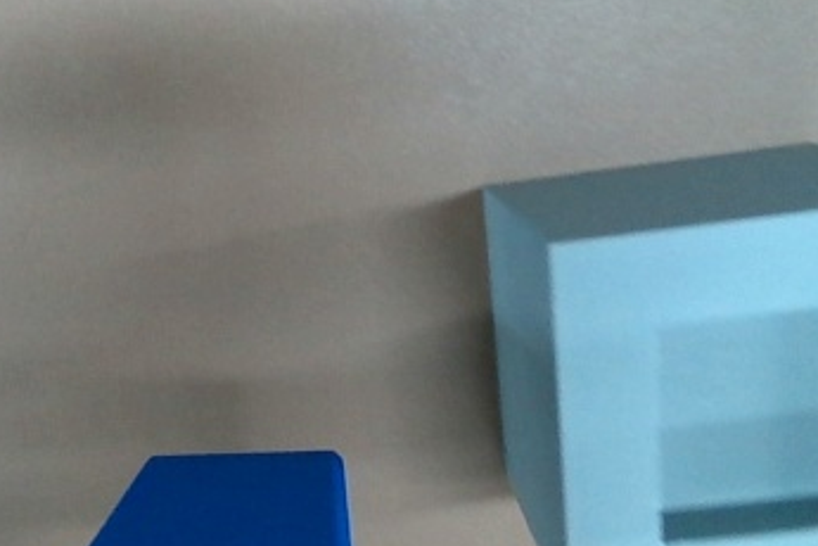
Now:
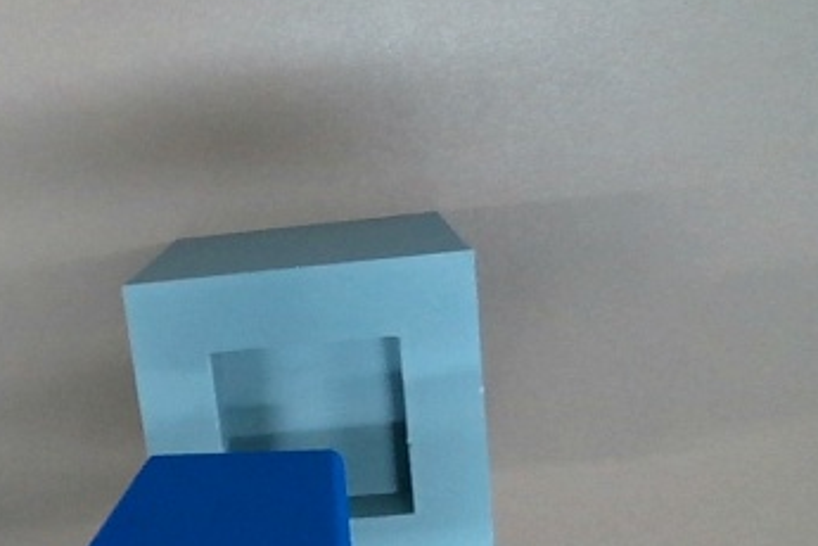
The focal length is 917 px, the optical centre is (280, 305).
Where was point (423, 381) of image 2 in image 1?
out of view
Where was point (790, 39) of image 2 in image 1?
out of view
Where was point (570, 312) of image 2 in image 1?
out of view
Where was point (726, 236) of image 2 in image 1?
out of view
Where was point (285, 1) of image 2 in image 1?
out of view
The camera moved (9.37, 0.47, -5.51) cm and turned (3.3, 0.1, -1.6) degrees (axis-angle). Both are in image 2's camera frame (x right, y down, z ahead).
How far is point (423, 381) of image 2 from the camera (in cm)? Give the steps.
Same point in image 1: out of view, so can't triangulate
Estimated depth ≈ 23.7 cm
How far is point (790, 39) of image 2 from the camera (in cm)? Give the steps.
Same point in image 1: out of view, so can't triangulate
Estimated depth ≈ 28.8 cm
